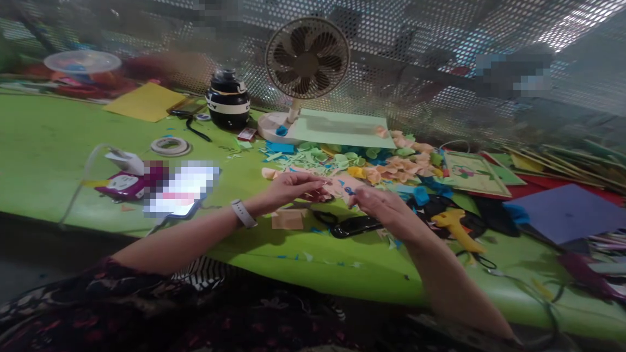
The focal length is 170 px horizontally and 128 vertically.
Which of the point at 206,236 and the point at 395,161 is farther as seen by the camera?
the point at 395,161

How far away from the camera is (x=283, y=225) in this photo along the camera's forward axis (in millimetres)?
322

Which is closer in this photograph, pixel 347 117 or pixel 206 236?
pixel 206 236

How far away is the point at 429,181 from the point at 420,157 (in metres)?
0.097

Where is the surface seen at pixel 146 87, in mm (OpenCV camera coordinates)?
(-532, -375, 473)

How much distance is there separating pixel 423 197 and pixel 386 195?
272mm

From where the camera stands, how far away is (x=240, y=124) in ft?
1.579

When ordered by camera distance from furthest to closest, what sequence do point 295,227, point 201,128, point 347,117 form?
1. point 347,117
2. point 201,128
3. point 295,227

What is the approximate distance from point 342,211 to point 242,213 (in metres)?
0.223

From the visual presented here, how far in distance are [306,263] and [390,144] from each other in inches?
17.85

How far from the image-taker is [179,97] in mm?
519

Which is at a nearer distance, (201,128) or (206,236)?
(206,236)

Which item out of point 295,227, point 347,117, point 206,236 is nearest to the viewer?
point 206,236

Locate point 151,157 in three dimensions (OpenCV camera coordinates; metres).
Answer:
(-0.377, -0.056, 0.351)

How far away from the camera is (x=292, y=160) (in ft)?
1.508

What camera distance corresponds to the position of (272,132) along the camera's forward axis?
47.7 cm

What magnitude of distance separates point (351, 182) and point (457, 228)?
9.98 inches

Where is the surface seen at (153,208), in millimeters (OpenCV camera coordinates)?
(-271, 74, 258)

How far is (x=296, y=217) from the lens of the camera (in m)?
0.343

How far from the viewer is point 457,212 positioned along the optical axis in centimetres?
46.1

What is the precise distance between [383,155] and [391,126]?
18.5cm

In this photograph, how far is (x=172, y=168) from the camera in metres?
0.363

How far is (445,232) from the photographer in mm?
433
